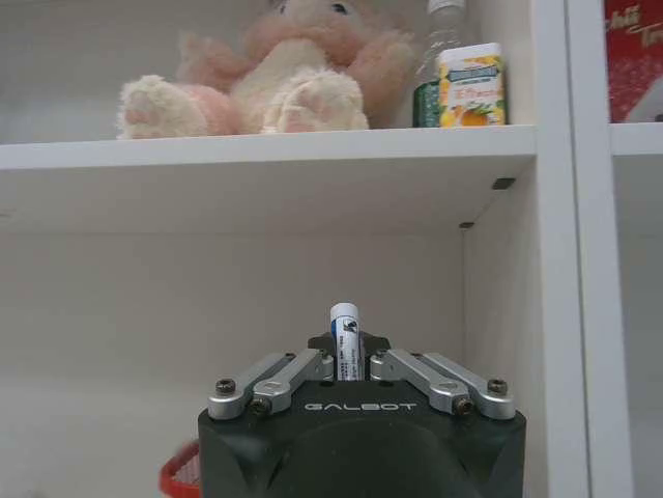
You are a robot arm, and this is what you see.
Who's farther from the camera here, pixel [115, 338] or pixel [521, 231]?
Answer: pixel [115, 338]
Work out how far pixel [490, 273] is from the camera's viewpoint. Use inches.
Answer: 12.7in
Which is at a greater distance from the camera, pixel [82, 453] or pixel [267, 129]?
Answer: pixel [82, 453]
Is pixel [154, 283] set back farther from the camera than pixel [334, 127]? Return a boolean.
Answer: true
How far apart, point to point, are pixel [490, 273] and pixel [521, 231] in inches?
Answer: 3.3in
